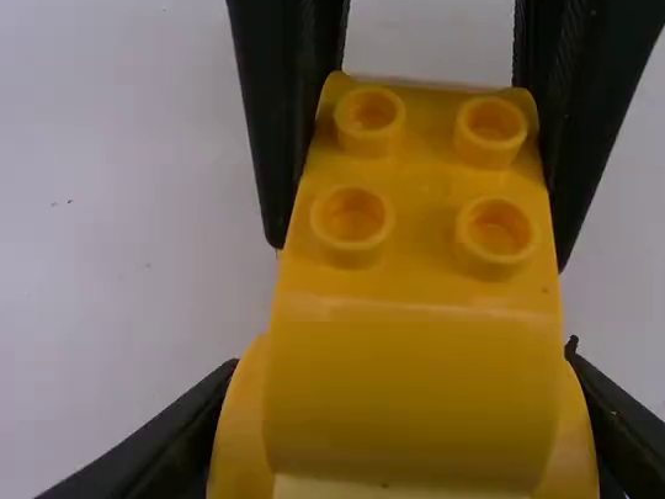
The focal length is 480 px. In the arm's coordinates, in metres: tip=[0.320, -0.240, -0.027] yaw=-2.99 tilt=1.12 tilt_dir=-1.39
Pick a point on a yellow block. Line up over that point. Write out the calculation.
Yellow block: at (418, 375)
Where the gripper would land: (402, 382)
Gap right in the picture ≈ 0.003 m
Gap up in the picture ≈ -0.013 m
Picture right, in the arm's axes = (cos(yaw), sin(yaw)) = (cos(-2.99), sin(-2.99)) = (-0.989, -0.151)
Picture up, in the arm's axes = (-sin(yaw), cos(yaw)) = (0.151, -0.989)
Move = gap right · picture right + gap up · picture up = 0.003 · (-0.989, -0.151) + (-0.013) · (0.151, -0.989) = (-0.005, 0.012) m
New position = tip + move = (0.320, -0.240) + (-0.005, 0.012) = (0.315, -0.228) m
Length of the move = √((-0.005)² + 0.012²) = 0.013 m
Lined up already (within 0.02 m)? 0.013 < 0.02, so yes
